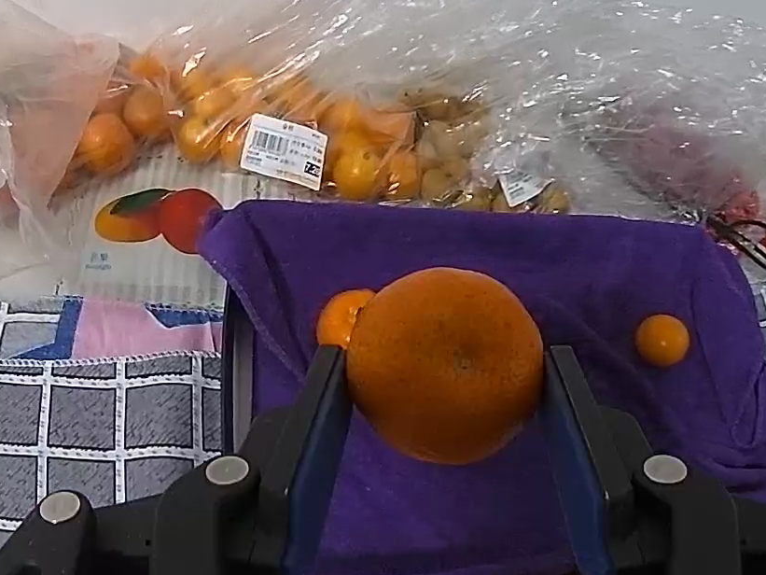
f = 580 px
The estimated width of the large orange @ (445, 348) is 0.038 meters.
Of the purple towel @ (409, 533) and the large orange @ (445, 348), the one with the larger depth is the purple towel.
As the crow flies, the large orange @ (445, 348) to the purple towel @ (409, 533) is 0.183 meters.
